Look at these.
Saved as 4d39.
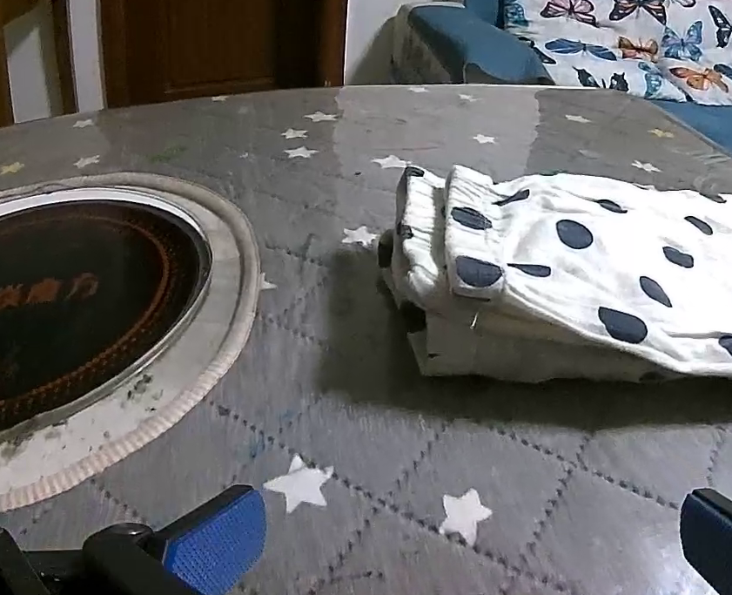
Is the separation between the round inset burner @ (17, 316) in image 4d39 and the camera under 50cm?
yep

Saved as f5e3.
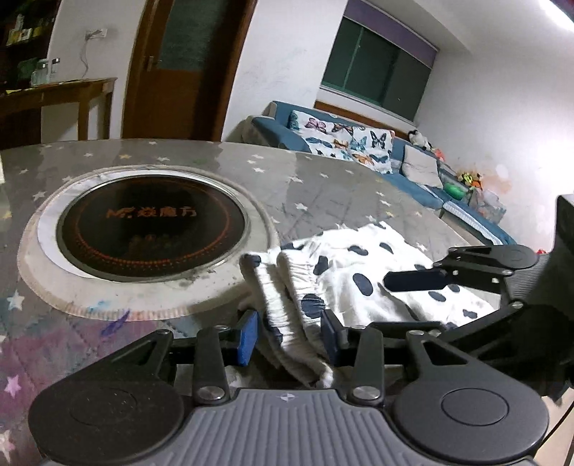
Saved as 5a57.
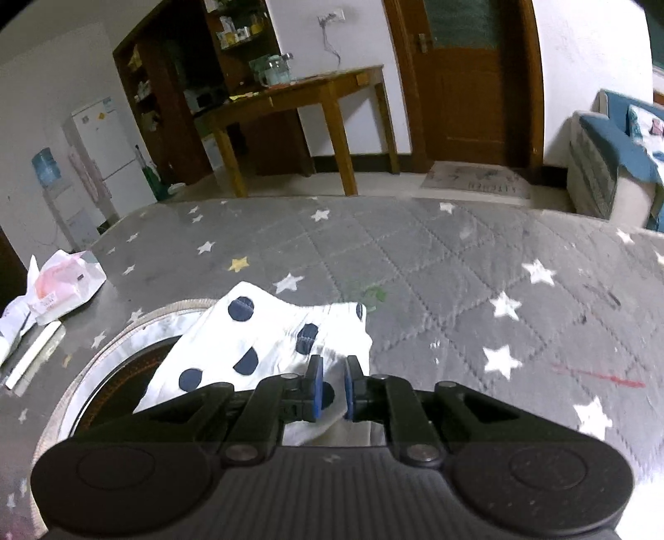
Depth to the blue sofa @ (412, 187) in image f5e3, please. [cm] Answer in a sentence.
It's roughly 230.8cm from the lens.

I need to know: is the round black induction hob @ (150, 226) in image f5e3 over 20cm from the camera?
yep

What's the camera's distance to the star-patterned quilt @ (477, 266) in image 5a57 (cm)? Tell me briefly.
Around 22.1cm.

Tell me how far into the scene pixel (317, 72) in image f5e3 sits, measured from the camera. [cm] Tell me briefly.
Approximately 197.2cm.

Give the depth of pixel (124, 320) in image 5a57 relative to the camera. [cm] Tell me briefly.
About 28.4cm from the camera.

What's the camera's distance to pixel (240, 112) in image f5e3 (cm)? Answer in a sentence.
I'd estimate 200.4cm.

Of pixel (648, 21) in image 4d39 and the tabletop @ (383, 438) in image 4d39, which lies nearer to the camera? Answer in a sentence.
The tabletop @ (383, 438) in image 4d39 sits closer.

